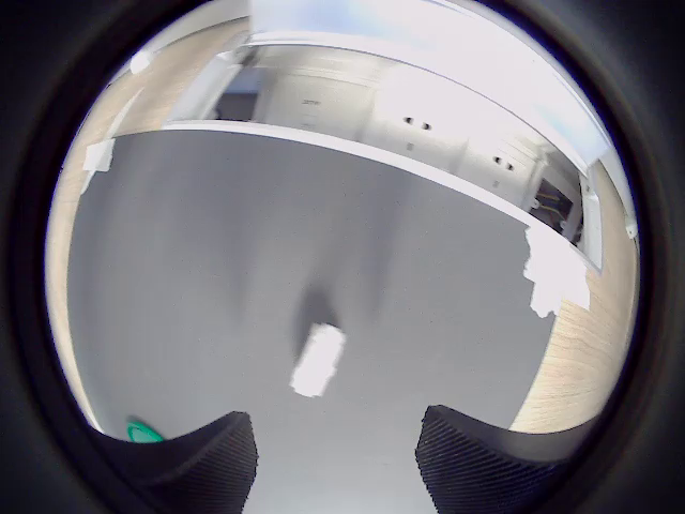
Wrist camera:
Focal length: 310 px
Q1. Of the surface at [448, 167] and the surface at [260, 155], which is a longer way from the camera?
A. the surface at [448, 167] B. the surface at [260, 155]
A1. A

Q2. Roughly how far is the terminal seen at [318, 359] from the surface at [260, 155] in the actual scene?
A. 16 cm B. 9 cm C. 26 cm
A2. B

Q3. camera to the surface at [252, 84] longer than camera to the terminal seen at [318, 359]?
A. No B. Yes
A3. B

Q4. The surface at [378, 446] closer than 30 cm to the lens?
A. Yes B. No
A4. A

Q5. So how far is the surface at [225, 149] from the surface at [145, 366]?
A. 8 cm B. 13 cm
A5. B

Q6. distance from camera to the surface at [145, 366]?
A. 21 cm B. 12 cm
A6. B

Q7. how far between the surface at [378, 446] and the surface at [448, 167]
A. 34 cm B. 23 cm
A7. B

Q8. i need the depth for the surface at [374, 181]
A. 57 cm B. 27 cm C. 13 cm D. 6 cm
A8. C

